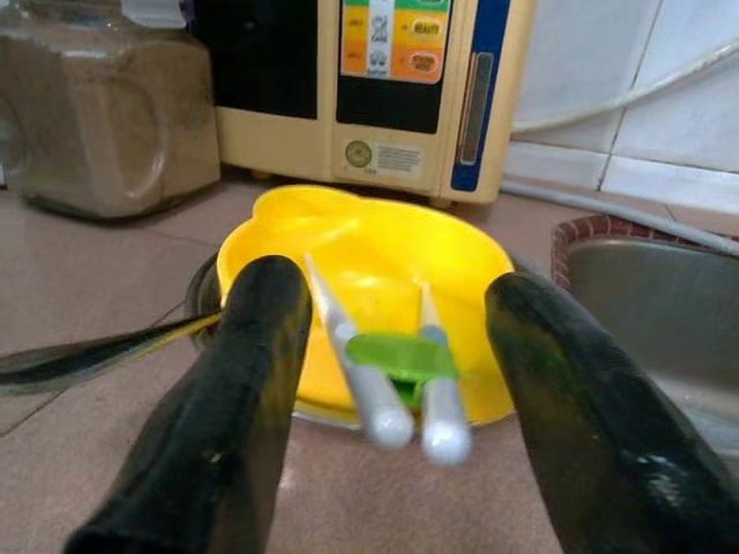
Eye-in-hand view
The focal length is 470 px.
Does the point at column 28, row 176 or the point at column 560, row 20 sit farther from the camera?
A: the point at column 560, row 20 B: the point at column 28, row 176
A
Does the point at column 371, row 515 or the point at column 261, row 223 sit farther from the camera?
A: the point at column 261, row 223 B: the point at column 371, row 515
A
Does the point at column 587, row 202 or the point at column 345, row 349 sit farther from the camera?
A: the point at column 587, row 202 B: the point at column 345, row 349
A
